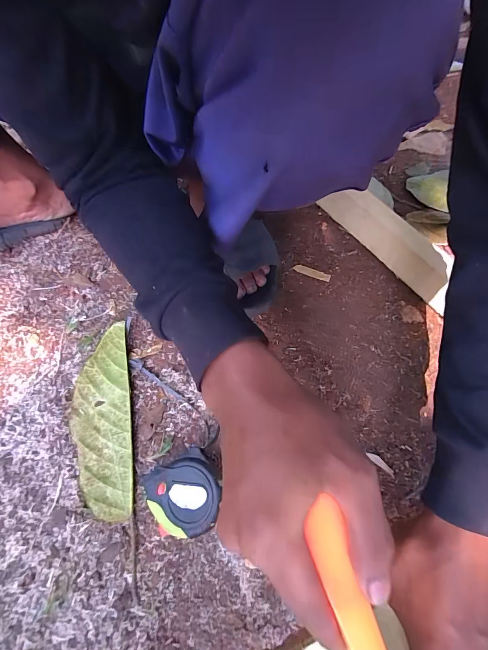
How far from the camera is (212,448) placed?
403 millimetres

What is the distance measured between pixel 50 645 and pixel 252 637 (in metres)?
0.198

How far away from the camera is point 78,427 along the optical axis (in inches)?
16.30

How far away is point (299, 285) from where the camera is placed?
51.3 cm

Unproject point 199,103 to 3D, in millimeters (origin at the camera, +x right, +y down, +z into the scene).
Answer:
(-29, -148, 216)

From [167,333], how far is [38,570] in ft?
1.070

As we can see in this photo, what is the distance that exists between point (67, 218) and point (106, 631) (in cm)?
57.0

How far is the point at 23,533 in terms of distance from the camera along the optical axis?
372 mm

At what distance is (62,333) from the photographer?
0.478 metres

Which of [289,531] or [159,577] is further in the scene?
[159,577]

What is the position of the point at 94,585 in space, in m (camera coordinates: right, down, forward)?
(-0.157, 0.274, 0.351)

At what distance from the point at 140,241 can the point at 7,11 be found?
5.65 inches

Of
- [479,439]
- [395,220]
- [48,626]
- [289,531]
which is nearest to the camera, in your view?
[289,531]

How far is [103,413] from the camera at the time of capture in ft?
1.376

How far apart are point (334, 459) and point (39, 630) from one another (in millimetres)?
384

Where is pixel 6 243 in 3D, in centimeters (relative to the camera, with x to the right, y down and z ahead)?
(-38.6, -13.3, 53.0)

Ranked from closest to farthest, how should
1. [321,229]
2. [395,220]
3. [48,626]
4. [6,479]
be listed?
[48,626]
[6,479]
[395,220]
[321,229]

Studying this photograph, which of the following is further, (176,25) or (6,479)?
(6,479)

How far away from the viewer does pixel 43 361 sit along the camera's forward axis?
46.1 cm

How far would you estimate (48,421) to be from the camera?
0.425m

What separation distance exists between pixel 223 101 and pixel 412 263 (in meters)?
0.393

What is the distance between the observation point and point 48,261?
53.3 cm

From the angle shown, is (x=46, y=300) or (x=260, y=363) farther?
(x=46, y=300)
